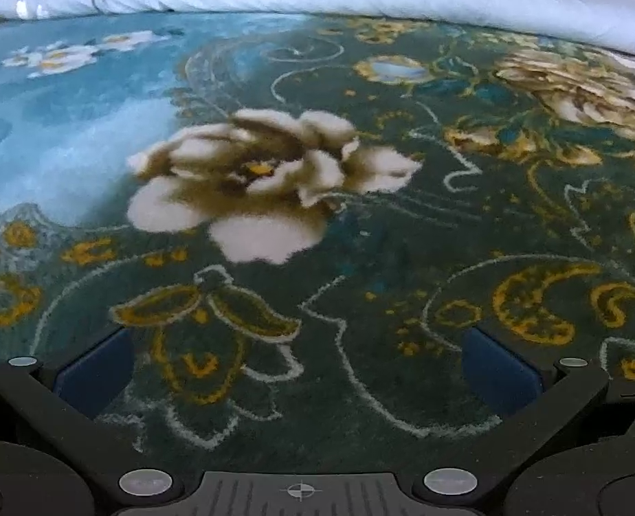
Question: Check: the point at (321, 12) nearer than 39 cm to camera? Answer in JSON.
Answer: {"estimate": false}

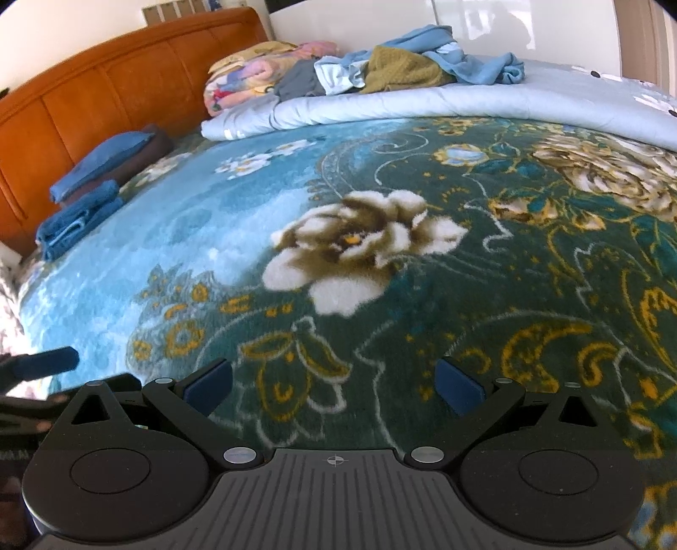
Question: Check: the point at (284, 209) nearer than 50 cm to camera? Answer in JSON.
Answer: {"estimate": true}

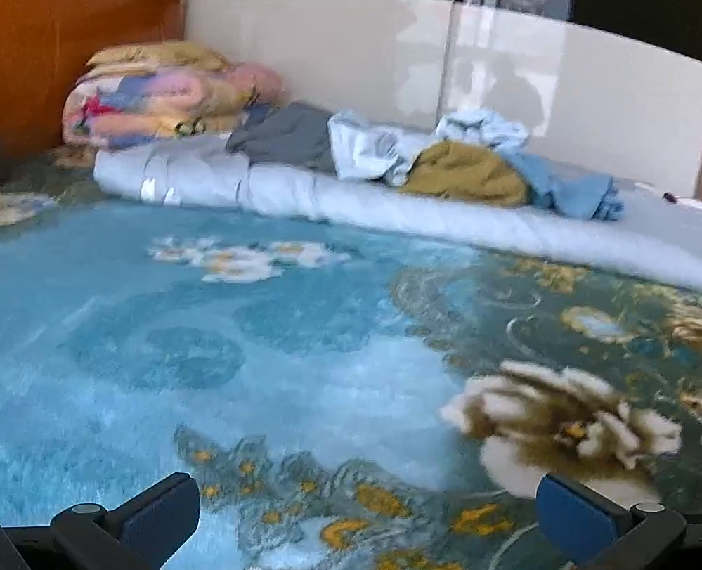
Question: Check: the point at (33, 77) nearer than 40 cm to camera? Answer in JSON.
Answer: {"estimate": false}

